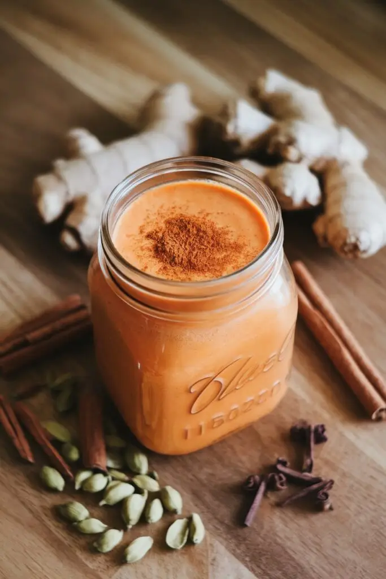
**Question:** How far into the scene is the dried clove at 308,491, counting from the camera, in meters?
**Answer:** 0.453

**Question:** How far from the camera would you say the jar neck is, in meters?
**Answer:** 0.393

**Question:** How far would I have to move to get from the knobby ginger piece at 113,164 to the green cardamom pod at 133,509 in a straight line, in meters?
**Answer:** 0.163

**Question:** What is the depth value of the glass jar at 193,327, in meters?
**Answer:** 0.408

**Question:** What depth would a depth sensor at the camera report for the green cardamom pod at 133,509, in meters?
**Answer:** 0.446

